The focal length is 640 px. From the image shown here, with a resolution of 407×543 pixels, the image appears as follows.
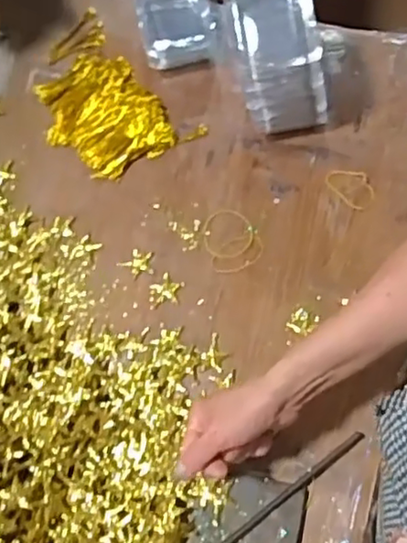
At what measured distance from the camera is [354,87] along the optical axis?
0.729m

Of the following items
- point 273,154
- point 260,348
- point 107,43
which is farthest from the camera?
point 107,43

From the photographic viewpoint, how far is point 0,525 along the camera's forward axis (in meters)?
0.551

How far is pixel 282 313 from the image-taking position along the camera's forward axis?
2.140 feet

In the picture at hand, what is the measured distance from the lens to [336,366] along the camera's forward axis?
496 mm

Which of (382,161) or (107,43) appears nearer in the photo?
(382,161)

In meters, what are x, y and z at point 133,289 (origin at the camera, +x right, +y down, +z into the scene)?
(-0.074, 0.020, 0.688)

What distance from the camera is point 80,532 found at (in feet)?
1.883

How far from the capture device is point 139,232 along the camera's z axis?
70.5 centimetres

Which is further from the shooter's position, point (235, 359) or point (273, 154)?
point (273, 154)

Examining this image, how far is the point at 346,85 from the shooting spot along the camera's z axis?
731 millimetres

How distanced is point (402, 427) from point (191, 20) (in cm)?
62.6

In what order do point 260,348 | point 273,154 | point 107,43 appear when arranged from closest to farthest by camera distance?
point 260,348 → point 273,154 → point 107,43

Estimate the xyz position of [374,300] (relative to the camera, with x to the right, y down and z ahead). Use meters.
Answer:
(0.130, 0.022, 0.478)

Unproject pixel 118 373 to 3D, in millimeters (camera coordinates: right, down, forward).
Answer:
(-85, 103, 651)

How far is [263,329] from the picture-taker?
2.141ft

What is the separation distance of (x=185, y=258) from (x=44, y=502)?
10.95 inches

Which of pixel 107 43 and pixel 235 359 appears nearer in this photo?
pixel 235 359

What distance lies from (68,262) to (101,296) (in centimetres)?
5.5

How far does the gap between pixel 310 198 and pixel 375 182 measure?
0.072 m

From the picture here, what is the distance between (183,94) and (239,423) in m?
0.420

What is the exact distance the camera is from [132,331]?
67.1 centimetres

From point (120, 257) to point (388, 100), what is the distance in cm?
34.7
